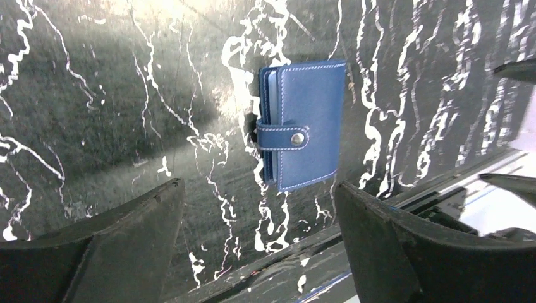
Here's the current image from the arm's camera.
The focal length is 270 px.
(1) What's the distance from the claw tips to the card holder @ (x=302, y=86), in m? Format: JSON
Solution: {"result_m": 0.095}
